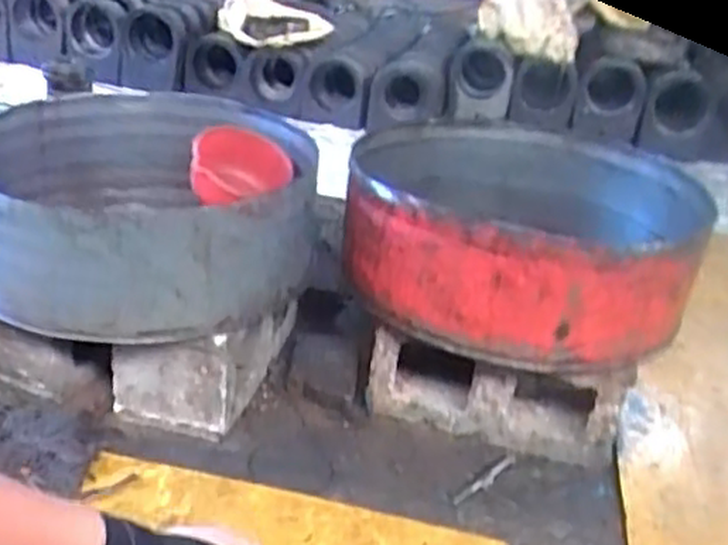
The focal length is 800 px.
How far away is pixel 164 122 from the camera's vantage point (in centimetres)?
149.4

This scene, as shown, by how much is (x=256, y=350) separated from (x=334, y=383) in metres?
0.149

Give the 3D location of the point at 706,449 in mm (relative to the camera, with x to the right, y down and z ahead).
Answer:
(543, 282, 1295)

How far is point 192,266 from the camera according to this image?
1.030m

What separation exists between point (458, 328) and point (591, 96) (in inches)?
75.19

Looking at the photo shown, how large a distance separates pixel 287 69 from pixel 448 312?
1730mm

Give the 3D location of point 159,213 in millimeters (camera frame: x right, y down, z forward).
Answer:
(-266, -76, 1025)

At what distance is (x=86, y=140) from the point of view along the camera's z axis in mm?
1538

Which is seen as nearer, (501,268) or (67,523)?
(67,523)

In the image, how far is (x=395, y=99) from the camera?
8.799 ft

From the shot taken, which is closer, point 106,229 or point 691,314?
point 106,229

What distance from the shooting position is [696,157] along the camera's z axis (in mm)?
2637

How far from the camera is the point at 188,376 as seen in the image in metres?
1.140

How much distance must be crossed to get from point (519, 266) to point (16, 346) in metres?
0.761

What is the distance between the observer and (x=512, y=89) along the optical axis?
2.767m

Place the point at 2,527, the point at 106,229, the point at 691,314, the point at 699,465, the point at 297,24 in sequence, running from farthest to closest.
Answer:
1. the point at 297,24
2. the point at 691,314
3. the point at 699,465
4. the point at 106,229
5. the point at 2,527

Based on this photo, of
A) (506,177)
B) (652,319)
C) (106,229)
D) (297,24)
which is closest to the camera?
(106,229)

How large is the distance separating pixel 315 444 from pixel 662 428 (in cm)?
56.0

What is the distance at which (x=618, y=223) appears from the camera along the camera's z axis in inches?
55.22

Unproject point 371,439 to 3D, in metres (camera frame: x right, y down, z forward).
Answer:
(0.010, 0.251, 1.199)

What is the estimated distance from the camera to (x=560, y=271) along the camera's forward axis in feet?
3.384

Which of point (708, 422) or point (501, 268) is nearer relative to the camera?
point (501, 268)

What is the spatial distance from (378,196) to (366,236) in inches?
2.31
